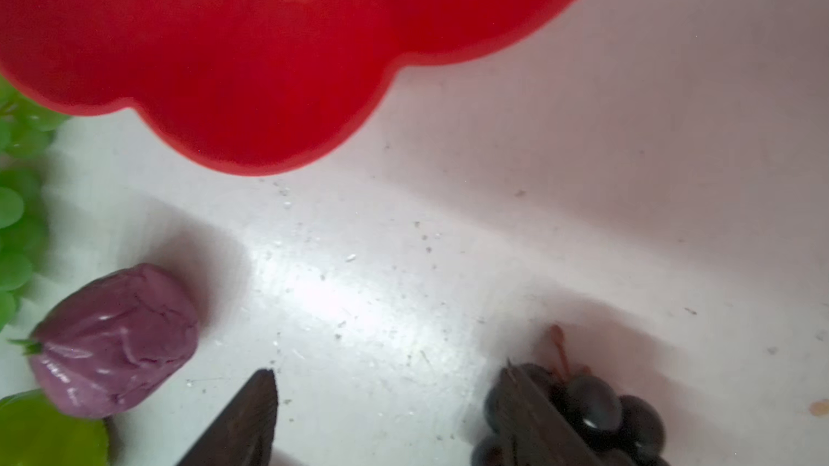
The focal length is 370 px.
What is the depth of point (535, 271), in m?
0.151
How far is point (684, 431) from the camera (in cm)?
14.9
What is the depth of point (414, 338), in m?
0.166
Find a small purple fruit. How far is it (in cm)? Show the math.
Pixel: (114, 338)
Edge pixels: (81, 288), (148, 395)
Span in pixels = sqrt((148 - 81)^2 + (395 - 288)^2) = 126 px
True span: about 4.9 cm
Distance = focal length * true span / span in pixels = 370 * 4.9 / 126 = 14.4 cm
